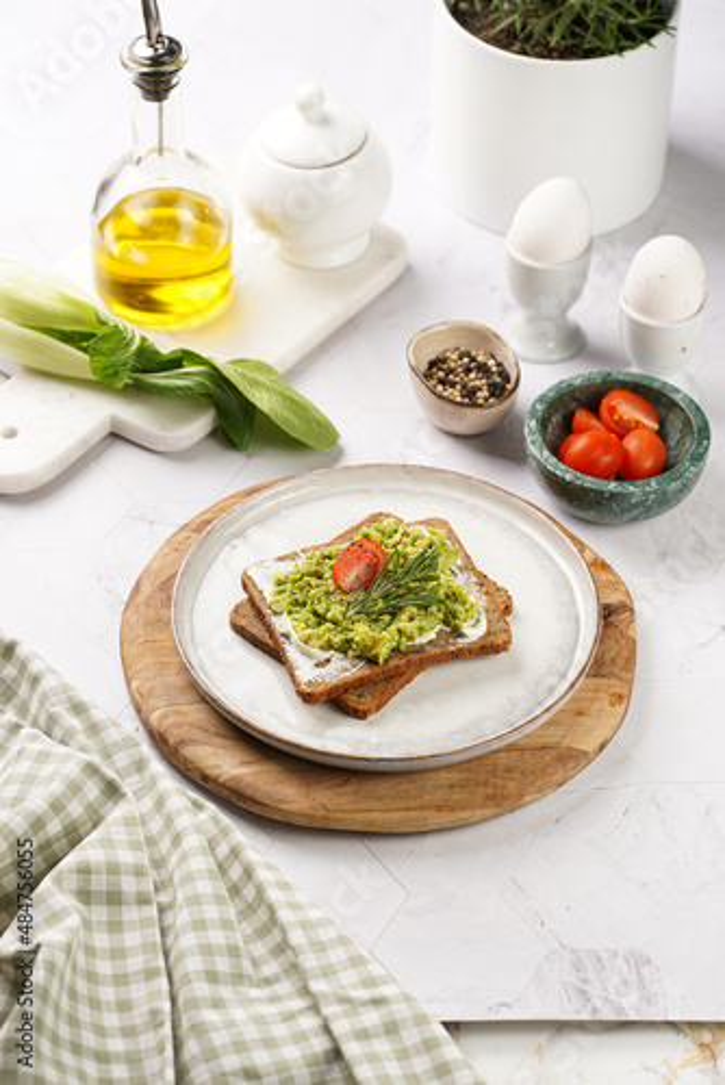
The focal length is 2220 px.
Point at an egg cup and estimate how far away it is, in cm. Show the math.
Position in the image: (545, 307)
Opposite edges: (543, 361), (545, 265)
Size in the image = sqrt((545 - 543)^2 + (361 - 265)^2) = 96 px
Real size ≈ 6.3 cm
Distance = focal length * real size / size in the image = 2220 * 6.3 / 96 = 145.7 cm
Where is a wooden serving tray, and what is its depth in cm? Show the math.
Position in the image: (348, 788)
Opposite edges: (131, 697), (604, 745)
Size in the image = sqrt((604 - 131)^2 + (745 - 697)^2) = 475 px
Real size ≈ 26.4 cm
Distance = focal length * real size / size in the image = 2220 * 26.4 / 475 = 123.4 cm
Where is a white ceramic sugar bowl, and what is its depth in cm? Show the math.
Position in the image: (315, 181)
Opposite edges: (302, 87), (328, 265)
Size in the image = sqrt((328 - 302)^2 + (265 - 87)^2) = 180 px
Real size ≈ 11.9 cm
Distance = focal length * real size / size in the image = 2220 * 11.9 / 180 = 146.8 cm
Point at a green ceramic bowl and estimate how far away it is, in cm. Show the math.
Position in the image: (617, 493)
Opposite edges: (524, 437), (706, 456)
Size in the image = sqrt((706 - 524)^2 + (456 - 437)^2) = 183 px
Real size ≈ 11.2 cm
Distance = focal length * real size / size in the image = 2220 * 11.2 / 183 = 135.9 cm
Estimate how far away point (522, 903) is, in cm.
119.2
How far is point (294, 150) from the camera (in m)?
1.461
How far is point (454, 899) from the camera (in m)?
1.193
